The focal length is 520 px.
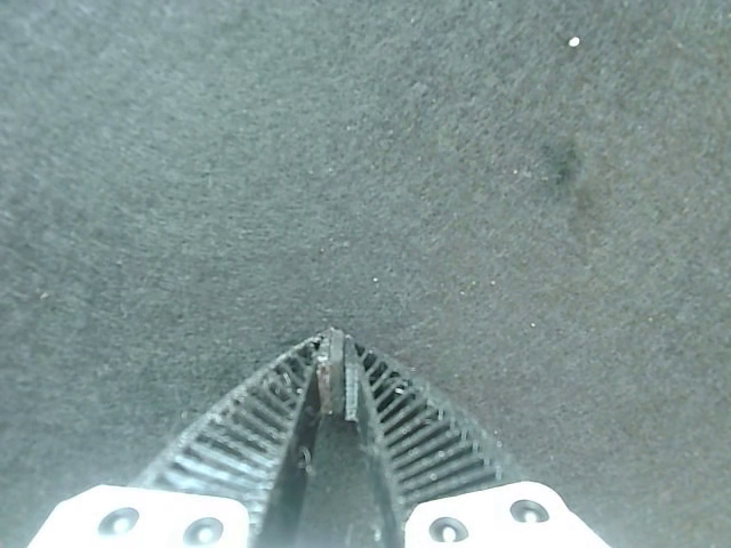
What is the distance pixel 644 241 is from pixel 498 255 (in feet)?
0.115

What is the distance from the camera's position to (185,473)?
3.43 inches

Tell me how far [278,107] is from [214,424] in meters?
0.070

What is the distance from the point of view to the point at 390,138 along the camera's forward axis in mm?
121

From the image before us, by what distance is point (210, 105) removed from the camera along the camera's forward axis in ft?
0.393

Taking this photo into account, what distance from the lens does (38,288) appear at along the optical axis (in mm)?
124

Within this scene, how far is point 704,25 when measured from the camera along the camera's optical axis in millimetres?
118

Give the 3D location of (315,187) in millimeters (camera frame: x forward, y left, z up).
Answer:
(123, 10, 19)

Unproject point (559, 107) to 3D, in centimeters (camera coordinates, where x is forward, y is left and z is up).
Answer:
(12.0, -4.6, 3.7)

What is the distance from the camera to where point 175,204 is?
0.123 metres

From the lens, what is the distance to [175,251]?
0.125m

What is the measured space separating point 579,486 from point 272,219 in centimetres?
10.6

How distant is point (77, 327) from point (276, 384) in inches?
2.13

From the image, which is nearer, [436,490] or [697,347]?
[436,490]

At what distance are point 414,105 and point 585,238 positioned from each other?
2.04 inches

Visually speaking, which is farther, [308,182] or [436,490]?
[308,182]

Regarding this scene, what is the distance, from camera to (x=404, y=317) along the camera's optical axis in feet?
0.420

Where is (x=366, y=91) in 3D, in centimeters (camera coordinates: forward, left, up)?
(12.0, -0.1, 4.0)

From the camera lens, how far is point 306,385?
0.110 m

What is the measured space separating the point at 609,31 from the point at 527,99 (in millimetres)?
23
